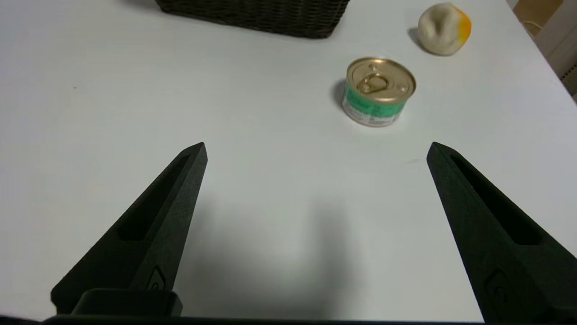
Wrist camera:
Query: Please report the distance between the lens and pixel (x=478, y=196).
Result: About 9.4 cm from the camera.
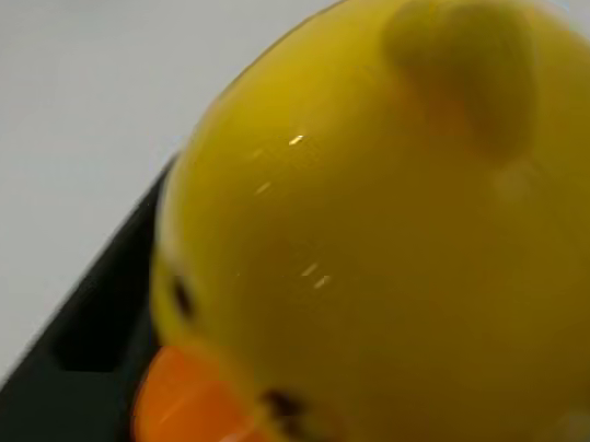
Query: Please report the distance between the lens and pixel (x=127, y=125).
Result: About 22.1 cm from the camera.
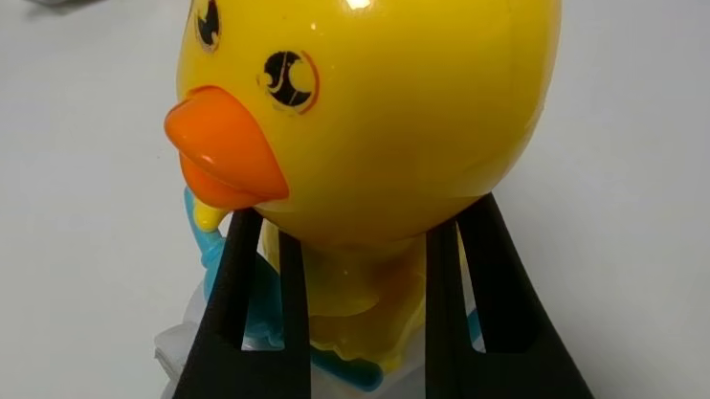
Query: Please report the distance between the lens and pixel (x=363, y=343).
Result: About 13.8 cm from the camera.
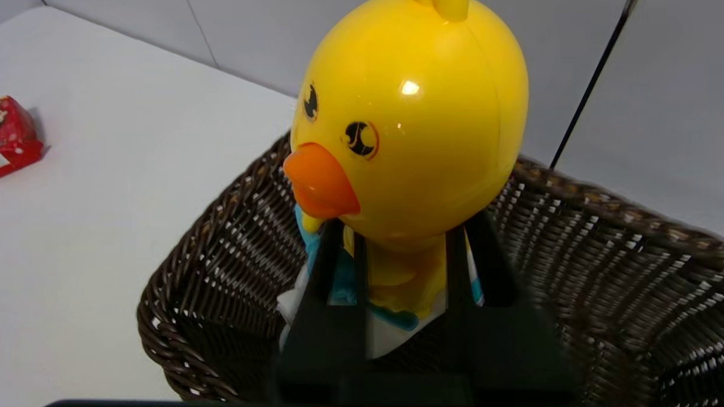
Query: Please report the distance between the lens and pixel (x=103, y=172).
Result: About 40.9 cm from the camera.
